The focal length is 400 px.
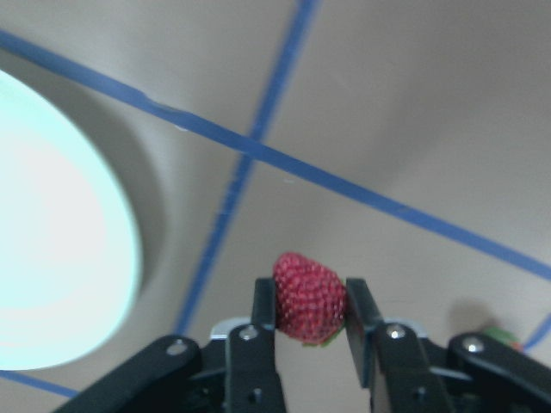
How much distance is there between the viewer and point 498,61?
220 mm

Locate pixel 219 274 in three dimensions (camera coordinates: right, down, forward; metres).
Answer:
(-0.042, 0.047, 0.270)

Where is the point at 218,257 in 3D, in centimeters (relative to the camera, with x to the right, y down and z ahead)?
(-4.2, 3.4, 26.5)

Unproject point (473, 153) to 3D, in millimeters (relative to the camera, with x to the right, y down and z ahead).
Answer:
(114, -31, 239)

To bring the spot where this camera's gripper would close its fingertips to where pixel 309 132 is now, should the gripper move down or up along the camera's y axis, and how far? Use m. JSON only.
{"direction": "up", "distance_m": 0.081}

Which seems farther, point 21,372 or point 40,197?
point 21,372

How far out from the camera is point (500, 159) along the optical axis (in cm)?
24.1

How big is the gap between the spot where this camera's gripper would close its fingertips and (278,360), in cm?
16.2

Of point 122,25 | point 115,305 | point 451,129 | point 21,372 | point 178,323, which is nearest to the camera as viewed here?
point 122,25

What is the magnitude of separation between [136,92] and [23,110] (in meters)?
0.059

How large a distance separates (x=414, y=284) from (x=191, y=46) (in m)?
0.206

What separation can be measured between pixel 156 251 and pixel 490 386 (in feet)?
0.700

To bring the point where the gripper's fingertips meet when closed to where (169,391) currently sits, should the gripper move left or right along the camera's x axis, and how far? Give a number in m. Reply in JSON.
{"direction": "left", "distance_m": 0.039}

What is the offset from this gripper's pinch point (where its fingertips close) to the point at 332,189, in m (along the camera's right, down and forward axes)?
(0.020, -0.048, 0.088)

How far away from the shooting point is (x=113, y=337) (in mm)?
291

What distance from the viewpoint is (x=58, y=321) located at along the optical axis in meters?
0.274

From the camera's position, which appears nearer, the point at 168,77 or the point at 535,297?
the point at 168,77

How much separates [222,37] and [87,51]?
73 millimetres

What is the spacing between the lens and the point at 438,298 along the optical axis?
279 millimetres

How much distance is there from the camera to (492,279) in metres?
0.273

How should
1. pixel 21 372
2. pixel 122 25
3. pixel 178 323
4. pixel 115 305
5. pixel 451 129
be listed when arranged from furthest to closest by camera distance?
pixel 21 372 → pixel 178 323 → pixel 115 305 → pixel 451 129 → pixel 122 25

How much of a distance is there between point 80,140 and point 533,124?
25.7cm

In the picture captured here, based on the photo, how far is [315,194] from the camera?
0.816 ft

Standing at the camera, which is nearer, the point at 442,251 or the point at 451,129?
the point at 451,129

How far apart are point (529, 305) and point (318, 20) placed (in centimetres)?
23.9

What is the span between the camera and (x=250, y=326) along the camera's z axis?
116 millimetres

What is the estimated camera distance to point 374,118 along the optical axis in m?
0.231
